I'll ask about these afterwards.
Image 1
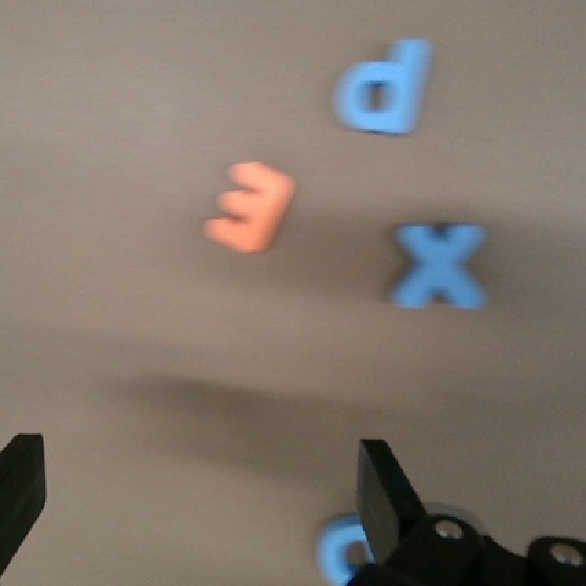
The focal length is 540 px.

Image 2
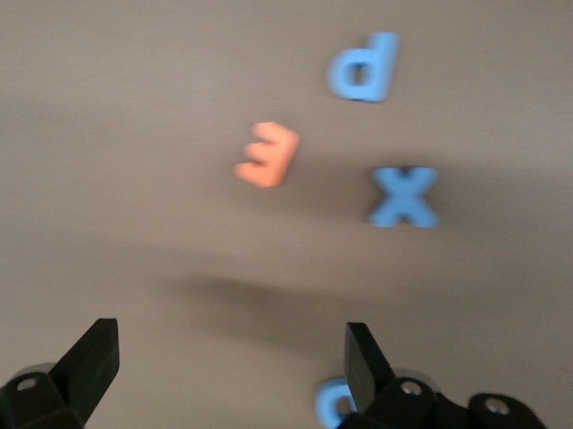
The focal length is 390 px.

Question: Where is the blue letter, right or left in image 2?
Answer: Right.

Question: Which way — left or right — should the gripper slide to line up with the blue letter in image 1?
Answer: Right.

